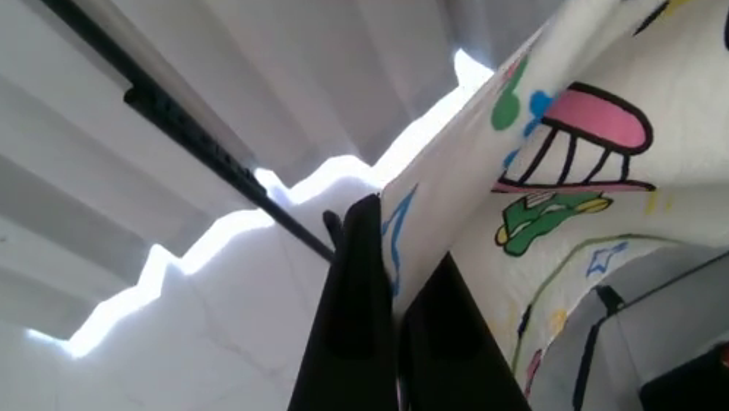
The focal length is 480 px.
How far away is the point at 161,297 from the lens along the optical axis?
124.4 centimetres

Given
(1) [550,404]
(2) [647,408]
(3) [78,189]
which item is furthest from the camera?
(3) [78,189]

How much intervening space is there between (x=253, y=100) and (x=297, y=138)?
0.183m

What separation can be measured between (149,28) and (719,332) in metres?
1.074

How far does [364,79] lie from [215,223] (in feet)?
1.811

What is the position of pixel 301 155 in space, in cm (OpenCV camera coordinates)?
(-17.8, -13.5, 130.3)

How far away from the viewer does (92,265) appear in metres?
1.290

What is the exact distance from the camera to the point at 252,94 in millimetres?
1110

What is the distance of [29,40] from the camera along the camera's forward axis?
819mm

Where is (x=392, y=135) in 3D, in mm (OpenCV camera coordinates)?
(66, -184, 1273)

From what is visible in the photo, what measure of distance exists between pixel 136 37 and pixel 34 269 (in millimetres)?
772

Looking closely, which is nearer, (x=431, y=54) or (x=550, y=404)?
(x=550, y=404)

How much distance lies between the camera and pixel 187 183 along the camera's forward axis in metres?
1.232

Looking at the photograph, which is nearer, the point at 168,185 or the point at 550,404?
the point at 550,404

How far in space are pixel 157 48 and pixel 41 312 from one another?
2.991 ft

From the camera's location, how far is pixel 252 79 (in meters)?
1.077

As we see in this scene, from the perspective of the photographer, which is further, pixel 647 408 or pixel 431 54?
pixel 431 54

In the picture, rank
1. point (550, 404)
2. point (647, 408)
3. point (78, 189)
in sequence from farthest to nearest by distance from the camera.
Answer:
point (78, 189) > point (550, 404) > point (647, 408)

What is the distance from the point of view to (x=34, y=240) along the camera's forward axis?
1.172 m

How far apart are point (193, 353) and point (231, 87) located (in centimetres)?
65.6

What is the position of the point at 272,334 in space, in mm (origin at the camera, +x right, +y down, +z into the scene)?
(-226, 309, 1126)

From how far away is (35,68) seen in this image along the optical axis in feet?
2.823

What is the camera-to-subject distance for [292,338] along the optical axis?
3.642 feet
